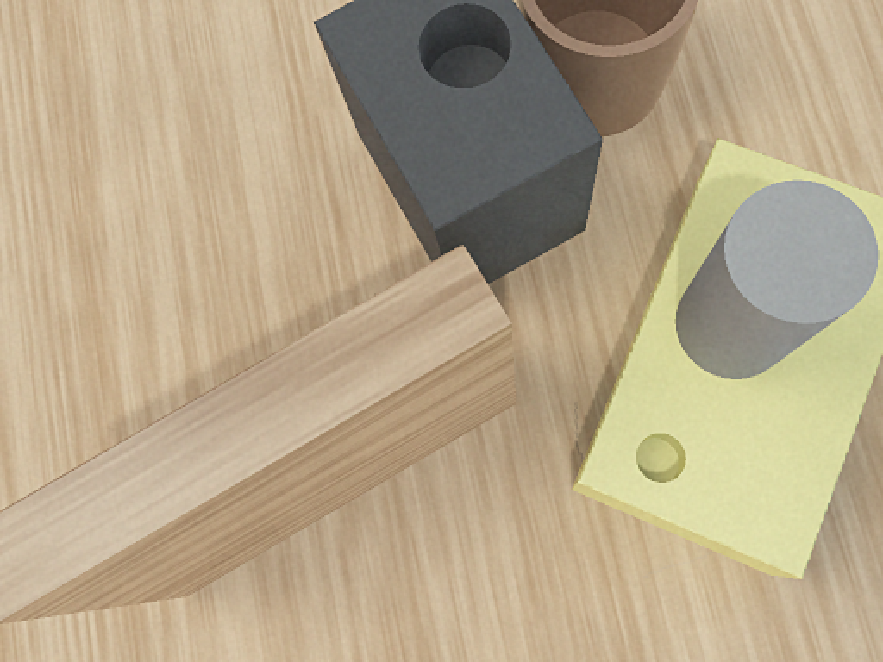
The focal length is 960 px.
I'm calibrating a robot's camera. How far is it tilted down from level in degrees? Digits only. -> 76
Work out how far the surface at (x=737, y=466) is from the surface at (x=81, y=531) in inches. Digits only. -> 7
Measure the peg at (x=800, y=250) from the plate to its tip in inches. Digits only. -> 3
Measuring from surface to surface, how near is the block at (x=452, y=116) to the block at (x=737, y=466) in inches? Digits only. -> 1
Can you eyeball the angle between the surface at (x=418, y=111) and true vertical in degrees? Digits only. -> 90
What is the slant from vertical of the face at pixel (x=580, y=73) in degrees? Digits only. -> 1
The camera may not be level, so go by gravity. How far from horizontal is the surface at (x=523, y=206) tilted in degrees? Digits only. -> 90
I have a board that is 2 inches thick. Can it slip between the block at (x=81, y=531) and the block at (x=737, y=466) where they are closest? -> No.
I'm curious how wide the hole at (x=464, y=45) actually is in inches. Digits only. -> 1
